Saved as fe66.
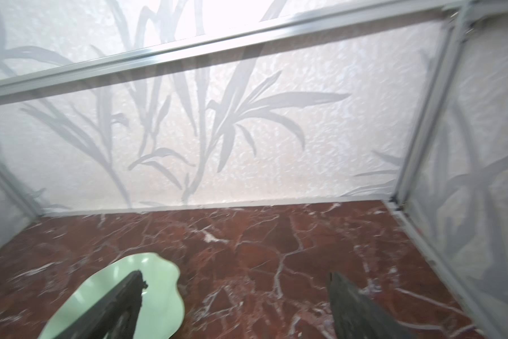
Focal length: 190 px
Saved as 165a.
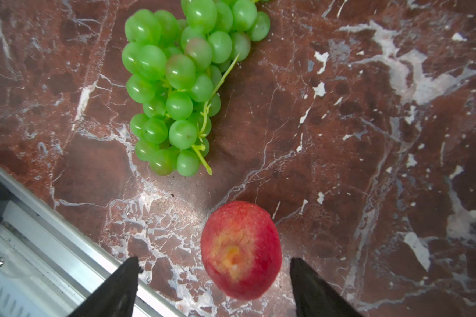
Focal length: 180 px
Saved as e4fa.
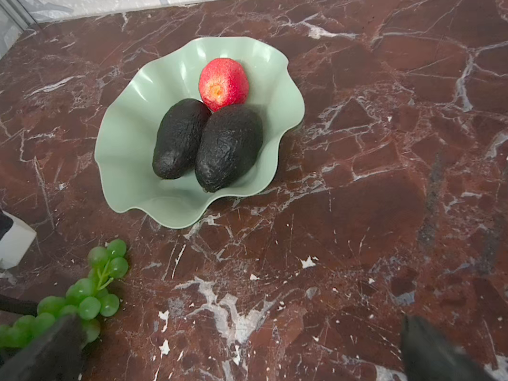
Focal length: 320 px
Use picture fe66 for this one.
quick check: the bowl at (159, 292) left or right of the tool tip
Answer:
left
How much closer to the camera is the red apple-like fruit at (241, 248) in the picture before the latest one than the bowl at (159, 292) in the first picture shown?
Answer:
26 centimeters
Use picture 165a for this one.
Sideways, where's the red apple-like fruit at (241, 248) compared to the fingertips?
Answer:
right 2 centimeters
